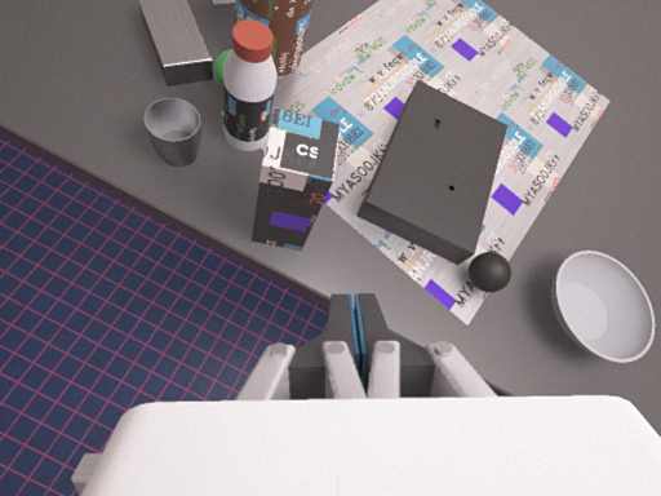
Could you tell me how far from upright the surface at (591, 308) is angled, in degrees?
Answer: 90
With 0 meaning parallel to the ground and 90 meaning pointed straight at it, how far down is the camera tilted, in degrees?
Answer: 64
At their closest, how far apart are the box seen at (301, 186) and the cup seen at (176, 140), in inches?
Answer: 2.6
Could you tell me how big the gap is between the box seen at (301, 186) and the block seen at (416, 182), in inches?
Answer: 1.9
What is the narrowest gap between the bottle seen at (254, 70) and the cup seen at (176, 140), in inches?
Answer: 1.0
